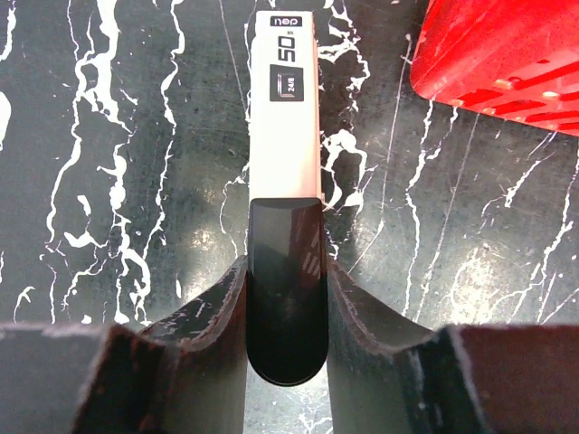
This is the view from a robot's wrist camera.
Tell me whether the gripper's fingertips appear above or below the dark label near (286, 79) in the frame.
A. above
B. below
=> B. below
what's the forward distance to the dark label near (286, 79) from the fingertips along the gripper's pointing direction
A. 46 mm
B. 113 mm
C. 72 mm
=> A. 46 mm
